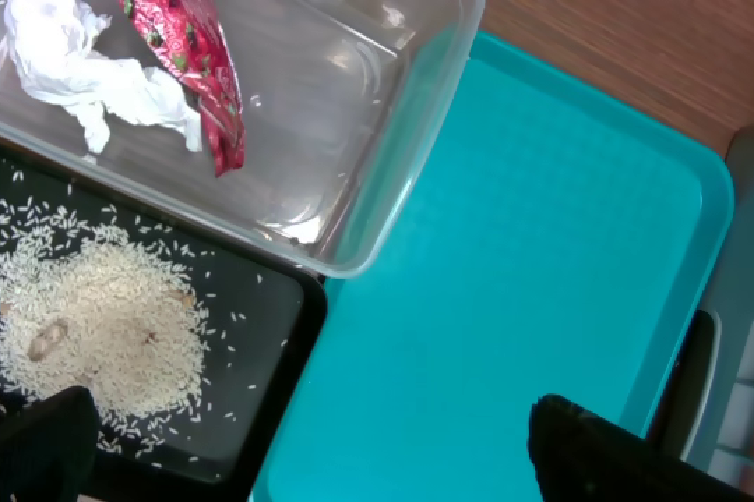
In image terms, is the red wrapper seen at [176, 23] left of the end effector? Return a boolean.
True

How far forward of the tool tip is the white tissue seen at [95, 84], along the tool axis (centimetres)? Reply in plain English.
Along the gripper's pointing direction, the white tissue seen at [95, 84] lies ahead of the fingertips by 22.2cm.

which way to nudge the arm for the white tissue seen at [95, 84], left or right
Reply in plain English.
The side of the gripper that the white tissue seen at [95, 84] is on is the left.

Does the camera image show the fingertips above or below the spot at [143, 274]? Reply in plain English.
The fingertips appear below the spot at [143, 274] in the camera image.

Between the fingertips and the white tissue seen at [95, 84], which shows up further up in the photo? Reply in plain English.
The white tissue seen at [95, 84] is further up in the photo.

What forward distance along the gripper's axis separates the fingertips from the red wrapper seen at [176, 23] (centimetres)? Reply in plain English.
The forward distance from the fingertips along the gripper's pointing direction to the red wrapper seen at [176, 23] is 24.5cm.

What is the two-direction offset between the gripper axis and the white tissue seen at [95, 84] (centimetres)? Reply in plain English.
Aligning the claw with the white tissue seen at [95, 84] in the end effector's frame takes 13.5cm to the left and 4.3cm up.

